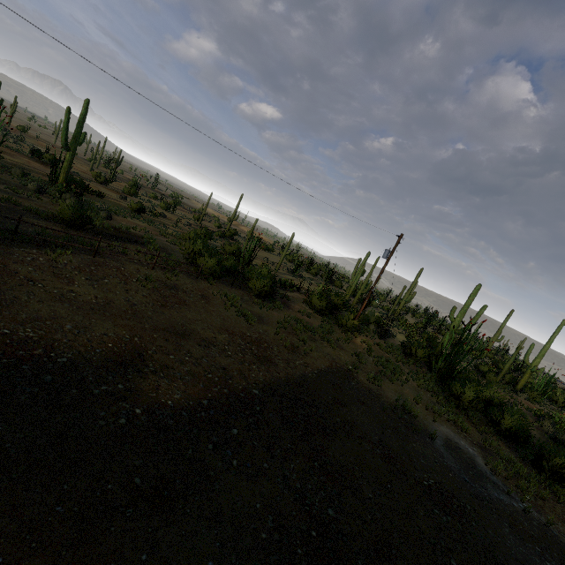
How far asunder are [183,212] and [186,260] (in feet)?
203

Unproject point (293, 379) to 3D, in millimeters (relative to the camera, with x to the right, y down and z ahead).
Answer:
(394, 3454, 10094)

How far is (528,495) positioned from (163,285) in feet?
53.8

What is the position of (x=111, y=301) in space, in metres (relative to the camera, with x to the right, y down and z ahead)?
(-5.55, 0.62, 9.18)

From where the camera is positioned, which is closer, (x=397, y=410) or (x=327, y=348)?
(x=397, y=410)

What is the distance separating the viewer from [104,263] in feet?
38.8

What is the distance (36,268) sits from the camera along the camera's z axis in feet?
29.3

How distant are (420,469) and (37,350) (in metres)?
10.3

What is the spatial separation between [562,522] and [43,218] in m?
24.8

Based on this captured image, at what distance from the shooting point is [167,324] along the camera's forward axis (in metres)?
9.52

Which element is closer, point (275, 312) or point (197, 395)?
point (197, 395)

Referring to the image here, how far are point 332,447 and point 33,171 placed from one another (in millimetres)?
39009

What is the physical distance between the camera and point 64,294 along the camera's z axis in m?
8.28

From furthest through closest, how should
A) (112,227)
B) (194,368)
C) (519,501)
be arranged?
(112,227) > (519,501) > (194,368)

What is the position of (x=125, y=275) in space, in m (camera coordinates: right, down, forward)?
(-6.47, -0.27, 11.66)

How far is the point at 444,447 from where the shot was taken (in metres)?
10.9

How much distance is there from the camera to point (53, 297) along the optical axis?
310 inches

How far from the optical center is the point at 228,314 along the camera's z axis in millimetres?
13070

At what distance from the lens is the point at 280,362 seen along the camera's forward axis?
1105 centimetres

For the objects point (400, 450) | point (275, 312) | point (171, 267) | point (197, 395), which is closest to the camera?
point (197, 395)

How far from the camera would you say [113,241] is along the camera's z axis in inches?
618

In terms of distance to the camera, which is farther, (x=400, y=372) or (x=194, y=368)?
(x=400, y=372)

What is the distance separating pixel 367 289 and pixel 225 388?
93.0 feet
